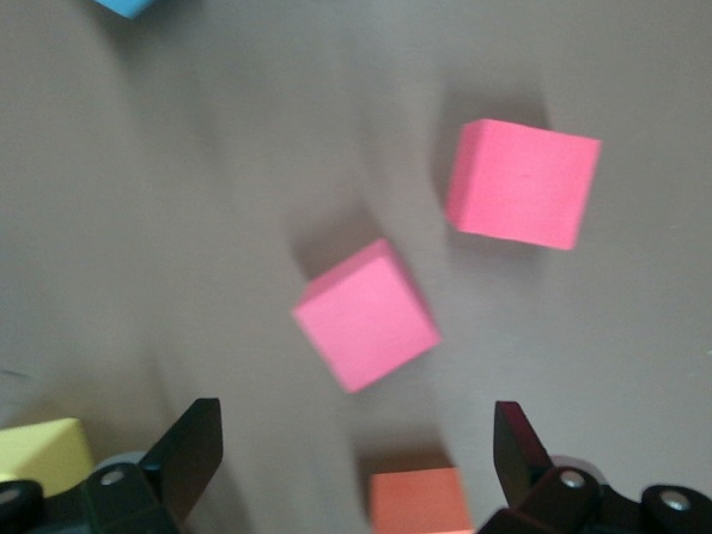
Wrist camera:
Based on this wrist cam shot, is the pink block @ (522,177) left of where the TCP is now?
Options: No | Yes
No
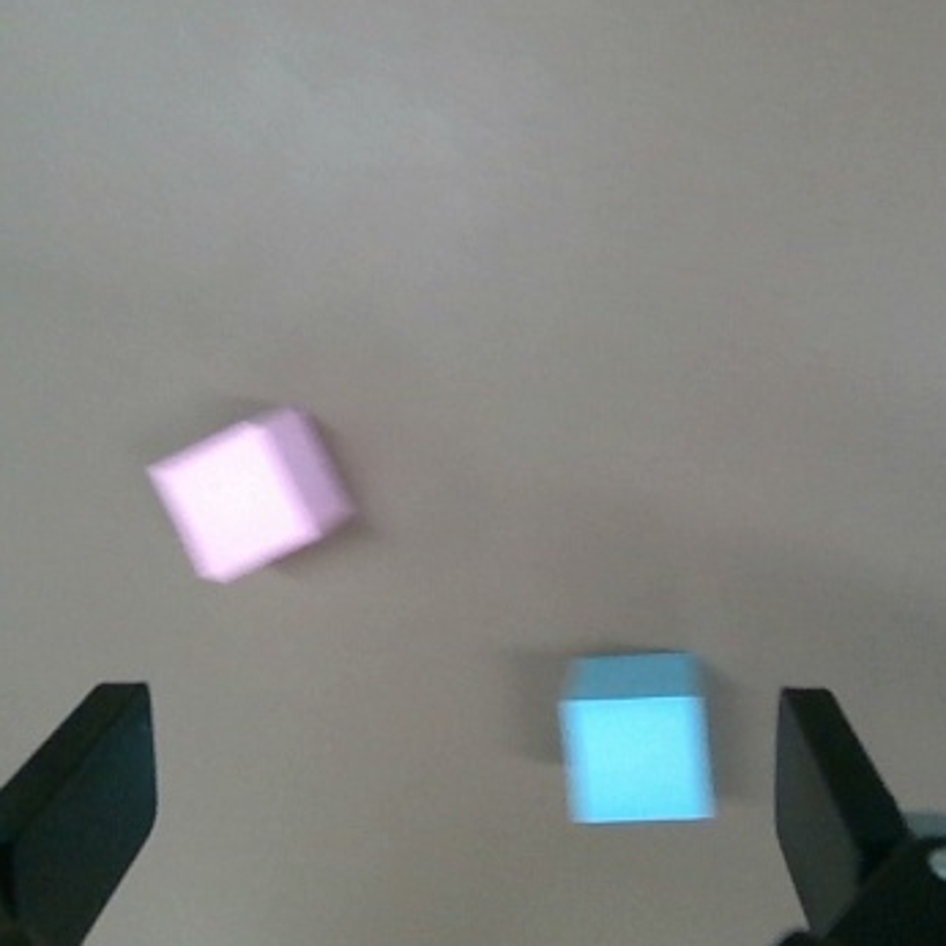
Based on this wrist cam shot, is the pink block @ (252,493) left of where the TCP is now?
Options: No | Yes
Yes
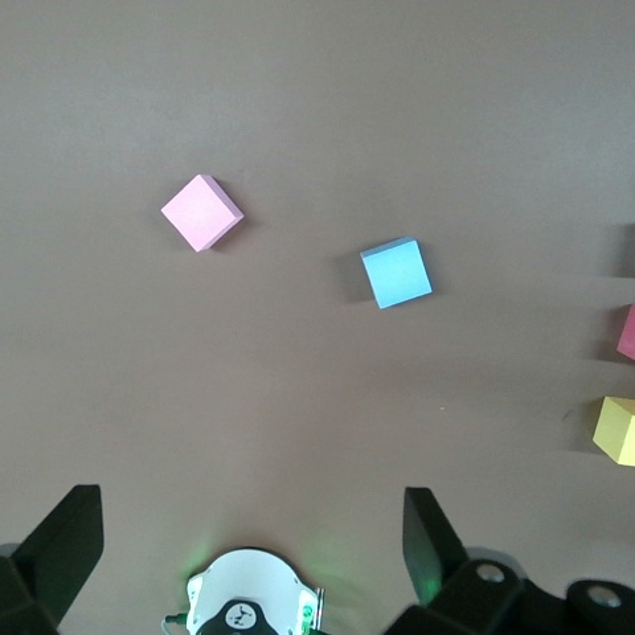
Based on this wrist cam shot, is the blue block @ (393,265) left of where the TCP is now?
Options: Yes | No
No
